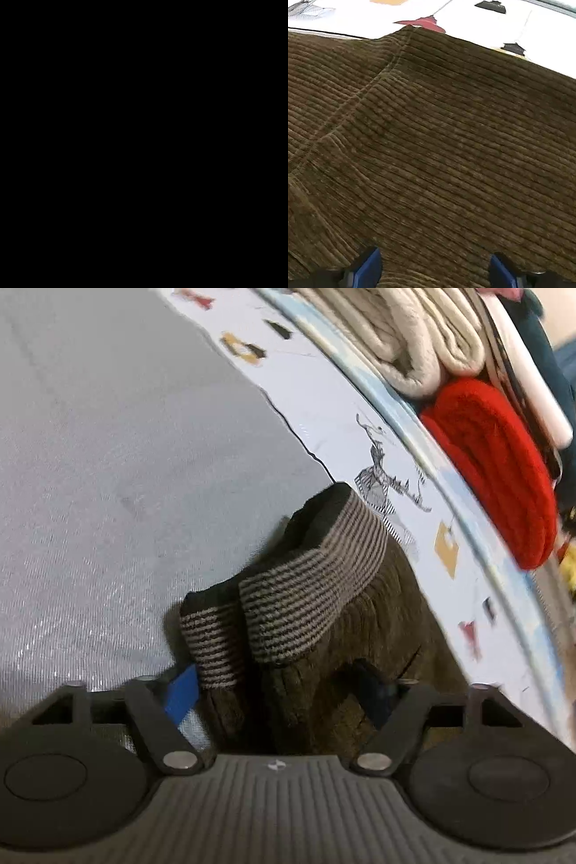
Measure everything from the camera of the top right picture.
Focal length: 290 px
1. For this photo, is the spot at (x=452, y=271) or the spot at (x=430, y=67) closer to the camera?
spot at (x=452, y=271)
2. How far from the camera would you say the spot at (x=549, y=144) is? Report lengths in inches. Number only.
8.0
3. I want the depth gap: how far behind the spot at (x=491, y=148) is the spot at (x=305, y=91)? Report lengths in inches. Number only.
1.8
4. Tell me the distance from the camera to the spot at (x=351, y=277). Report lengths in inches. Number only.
3.5
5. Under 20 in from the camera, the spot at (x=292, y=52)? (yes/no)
Yes.
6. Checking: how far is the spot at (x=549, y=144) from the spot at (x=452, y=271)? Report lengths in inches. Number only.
4.5
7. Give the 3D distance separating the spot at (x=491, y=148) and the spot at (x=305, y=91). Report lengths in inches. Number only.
6.8
